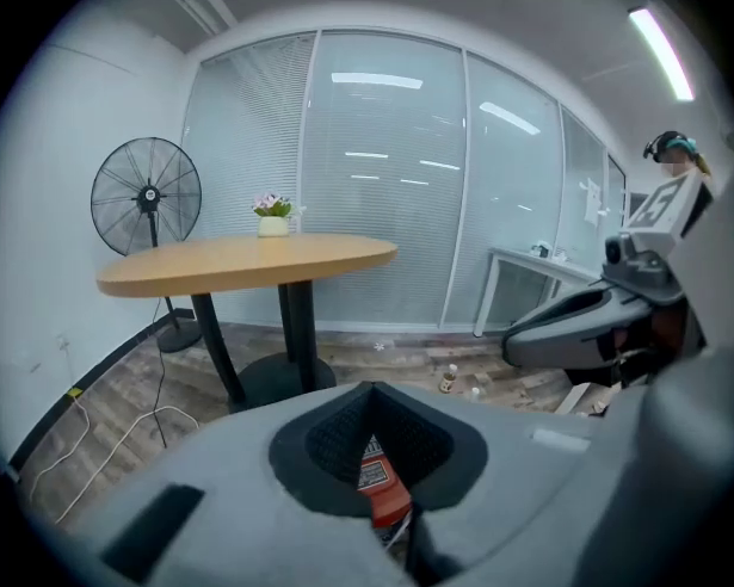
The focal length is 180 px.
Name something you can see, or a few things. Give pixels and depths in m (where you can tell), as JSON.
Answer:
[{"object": "round table", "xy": [246, 263], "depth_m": 0.219}, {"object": "fan", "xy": [145, 202]}, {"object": "orange vacuum", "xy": [381, 488]}]

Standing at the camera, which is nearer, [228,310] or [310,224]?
[310,224]

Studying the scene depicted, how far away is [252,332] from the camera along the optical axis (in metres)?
1.27

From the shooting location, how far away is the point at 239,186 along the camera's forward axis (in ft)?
3.21

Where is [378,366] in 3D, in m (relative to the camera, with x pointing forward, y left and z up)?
(1.066, -0.073, -0.456)

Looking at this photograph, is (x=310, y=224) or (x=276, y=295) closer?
(x=310, y=224)

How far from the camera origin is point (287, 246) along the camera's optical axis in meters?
0.39

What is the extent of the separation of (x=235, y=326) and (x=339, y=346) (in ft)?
3.00

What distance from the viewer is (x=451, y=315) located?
1.40 meters

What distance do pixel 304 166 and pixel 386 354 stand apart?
4.407 ft

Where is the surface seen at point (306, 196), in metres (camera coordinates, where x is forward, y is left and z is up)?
(1.043, 0.392, 0.624)

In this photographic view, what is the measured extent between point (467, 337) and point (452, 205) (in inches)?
41.54

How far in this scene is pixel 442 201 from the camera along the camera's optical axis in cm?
108.1

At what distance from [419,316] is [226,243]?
131.1 centimetres

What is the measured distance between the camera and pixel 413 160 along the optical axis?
97.9 centimetres

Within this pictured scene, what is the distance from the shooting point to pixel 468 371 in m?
1.02

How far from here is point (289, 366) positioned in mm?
980
